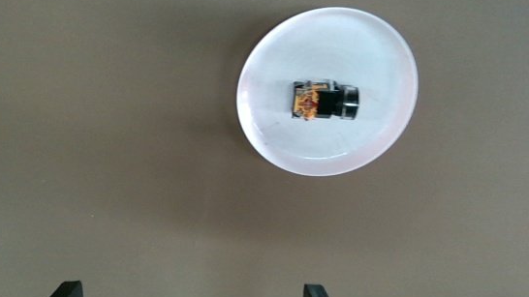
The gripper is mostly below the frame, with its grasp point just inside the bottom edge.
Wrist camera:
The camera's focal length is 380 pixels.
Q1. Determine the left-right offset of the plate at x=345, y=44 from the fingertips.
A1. right 13.8 cm

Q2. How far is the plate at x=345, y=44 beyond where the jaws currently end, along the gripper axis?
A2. roughly 22.9 cm

